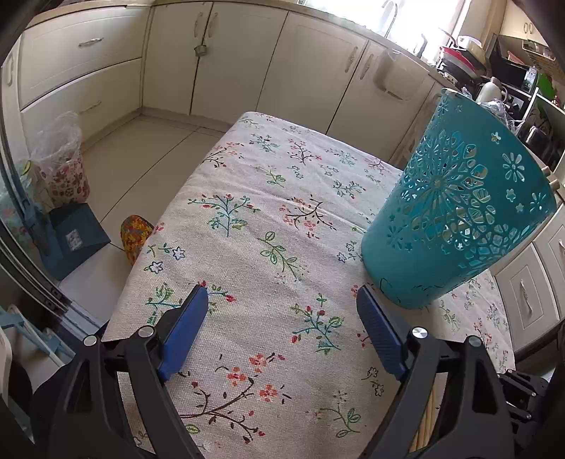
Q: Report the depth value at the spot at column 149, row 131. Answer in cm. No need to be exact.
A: 94 cm
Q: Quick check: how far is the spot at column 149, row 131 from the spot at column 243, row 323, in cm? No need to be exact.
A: 123 cm
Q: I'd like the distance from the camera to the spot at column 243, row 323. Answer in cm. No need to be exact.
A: 12 cm
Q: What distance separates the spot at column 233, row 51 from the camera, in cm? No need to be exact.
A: 74 cm
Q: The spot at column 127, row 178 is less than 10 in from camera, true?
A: No
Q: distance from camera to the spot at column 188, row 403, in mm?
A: 77 mm
